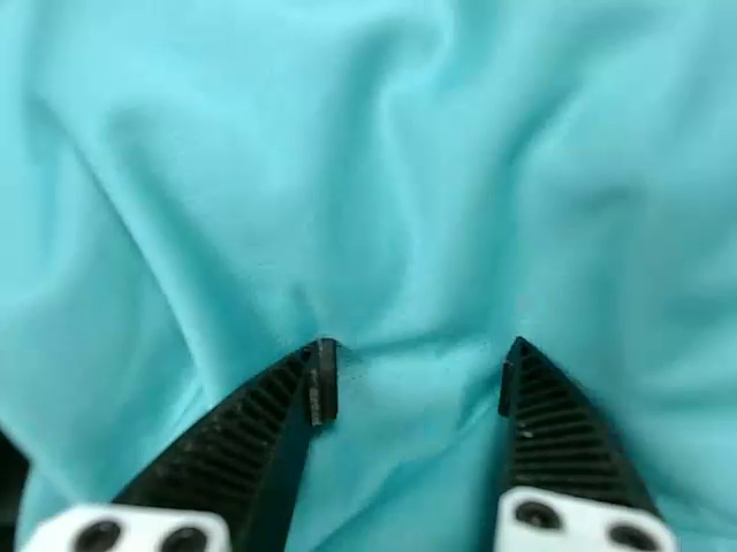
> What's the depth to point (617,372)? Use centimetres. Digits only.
11.8
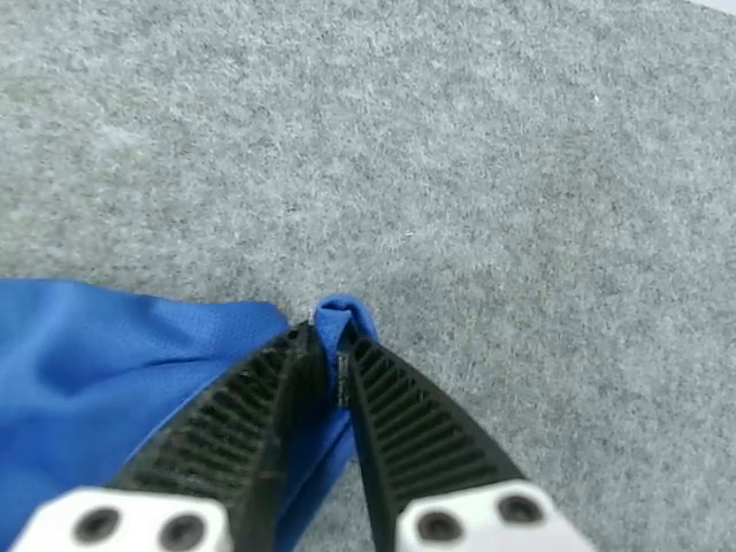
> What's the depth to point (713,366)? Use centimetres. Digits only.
19.4
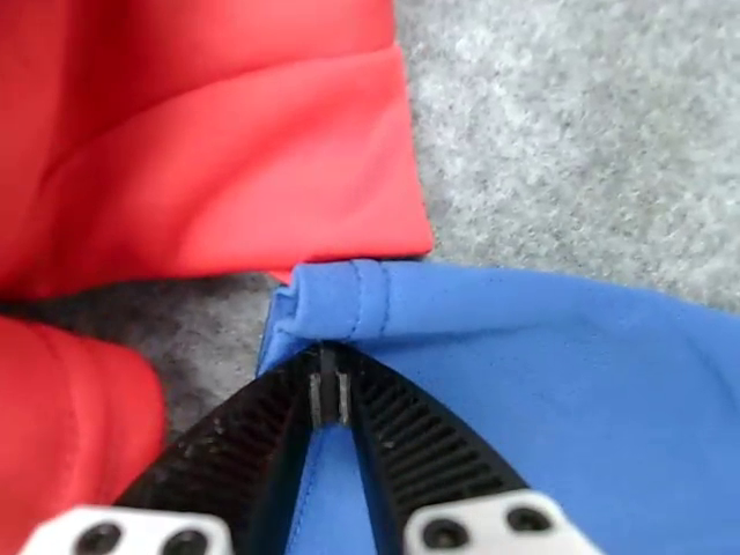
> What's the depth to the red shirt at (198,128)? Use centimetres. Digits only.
8.7
